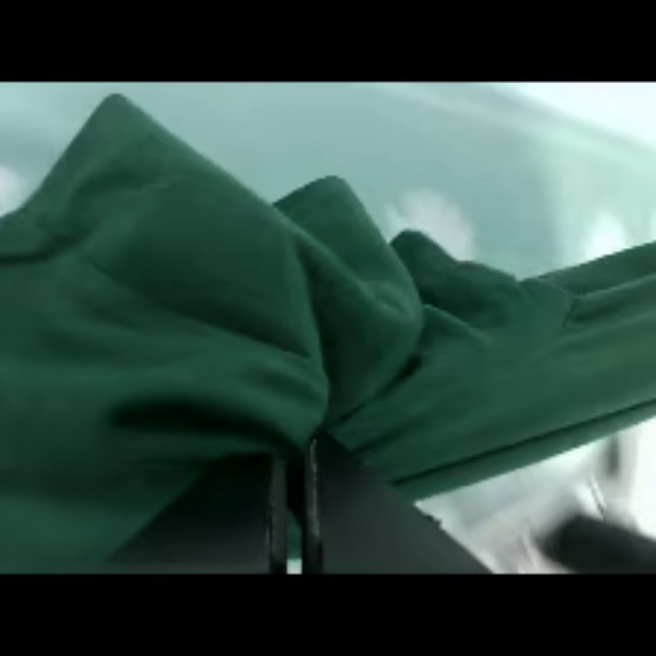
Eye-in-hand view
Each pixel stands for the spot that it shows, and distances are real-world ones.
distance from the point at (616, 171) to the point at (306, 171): 354 millimetres
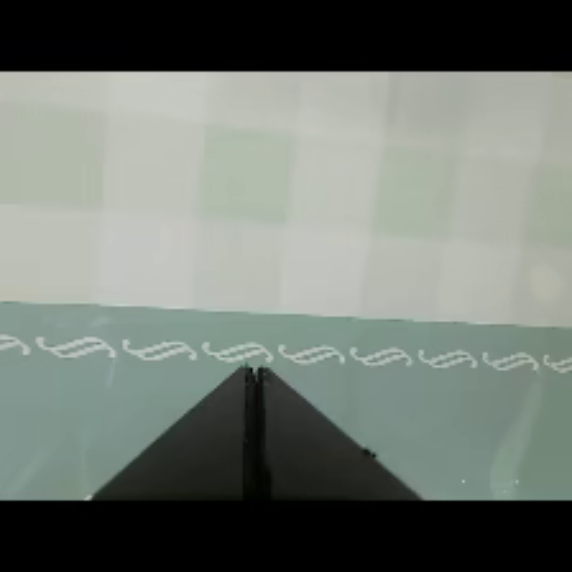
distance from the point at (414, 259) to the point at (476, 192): 43 millimetres
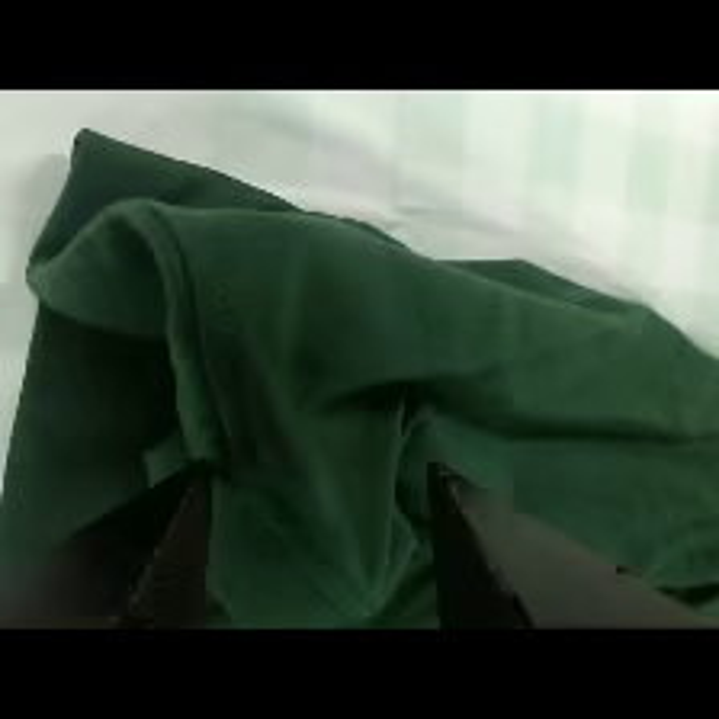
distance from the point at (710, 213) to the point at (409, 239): 233 millimetres
